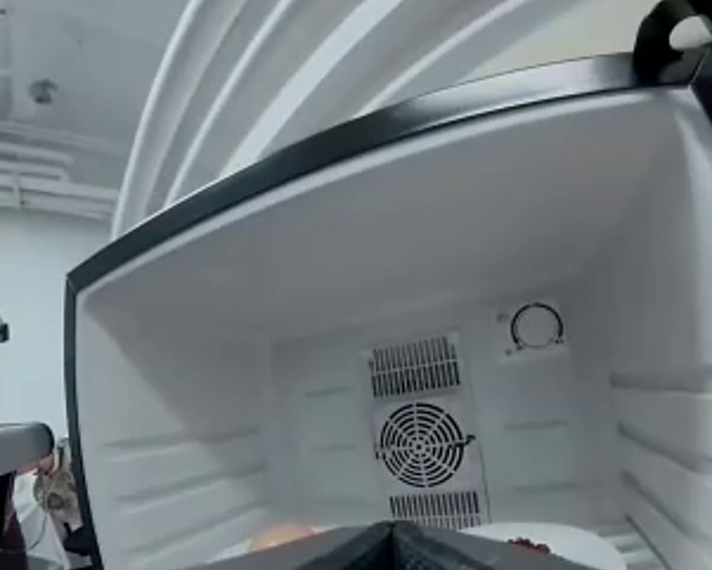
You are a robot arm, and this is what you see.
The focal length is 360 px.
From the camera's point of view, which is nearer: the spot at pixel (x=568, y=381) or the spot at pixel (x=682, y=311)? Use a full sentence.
In the depth comparison of the spot at pixel (x=568, y=381) and the spot at pixel (x=682, y=311), the closer one is the spot at pixel (x=682, y=311).
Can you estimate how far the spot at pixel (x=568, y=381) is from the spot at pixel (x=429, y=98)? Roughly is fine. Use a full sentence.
From the spot at pixel (x=429, y=98) to the spot at pixel (x=568, y=381) it is 25 centimetres.
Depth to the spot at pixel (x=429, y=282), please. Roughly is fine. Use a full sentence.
The camera sees the spot at pixel (x=429, y=282) at a depth of 29 centimetres.
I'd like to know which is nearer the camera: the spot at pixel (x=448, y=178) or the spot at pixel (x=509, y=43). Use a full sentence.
Out of the spot at pixel (x=448, y=178) and the spot at pixel (x=509, y=43), closest to the camera is the spot at pixel (x=448, y=178).
